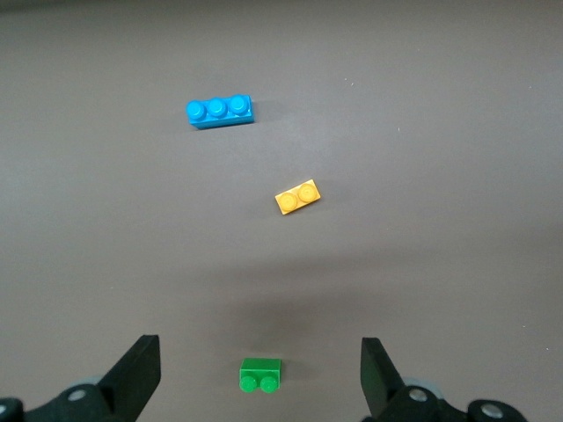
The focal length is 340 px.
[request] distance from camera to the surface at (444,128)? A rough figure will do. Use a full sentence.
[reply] The surface at (444,128) has a depth from the camera of 21 inches.
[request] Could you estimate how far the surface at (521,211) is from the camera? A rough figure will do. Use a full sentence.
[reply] In this image, the depth of the surface at (521,211) is roughly 21 inches.
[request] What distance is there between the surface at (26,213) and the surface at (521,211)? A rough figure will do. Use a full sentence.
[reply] The real-world distance between the surface at (26,213) and the surface at (521,211) is approximately 32 inches.
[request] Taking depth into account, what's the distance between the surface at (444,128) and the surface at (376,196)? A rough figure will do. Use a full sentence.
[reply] The Euclidean distance from the surface at (444,128) to the surface at (376,196) measures 6 inches.
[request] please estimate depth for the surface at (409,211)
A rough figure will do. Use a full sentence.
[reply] As far as I can tell, the surface at (409,211) is 21 inches from the camera.
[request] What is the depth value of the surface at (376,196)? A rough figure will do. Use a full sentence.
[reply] The range from the camera to the surface at (376,196) is 21 inches.
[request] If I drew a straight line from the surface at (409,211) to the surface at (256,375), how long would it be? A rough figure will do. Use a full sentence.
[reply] From the surface at (409,211) to the surface at (256,375) it is 14 inches.
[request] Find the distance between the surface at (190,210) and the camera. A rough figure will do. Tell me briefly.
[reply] The surface at (190,210) is at a depth of 22 inches.
